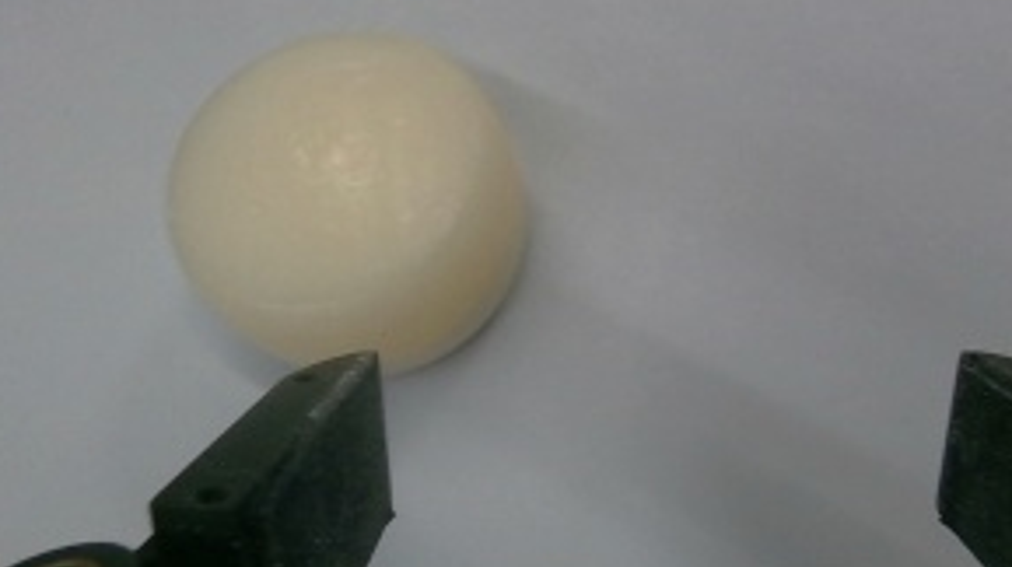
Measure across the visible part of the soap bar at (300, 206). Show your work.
Actual size ≈ 6.5 cm
Endpoints: (169, 206), (527, 206)
Apparent size = 527 − 169 = 358 px
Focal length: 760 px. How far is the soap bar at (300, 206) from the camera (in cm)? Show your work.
Depth = focal length × actual size / apparent size = 760 × 6.5 / 358 = 13.8 cm
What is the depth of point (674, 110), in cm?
17.4
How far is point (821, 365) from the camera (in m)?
0.152
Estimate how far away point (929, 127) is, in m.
0.166
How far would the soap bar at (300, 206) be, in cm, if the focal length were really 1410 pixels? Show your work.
Depth = focal length × actual size / apparent size = 1410 × 6.5 / 358 = 25.6 cm
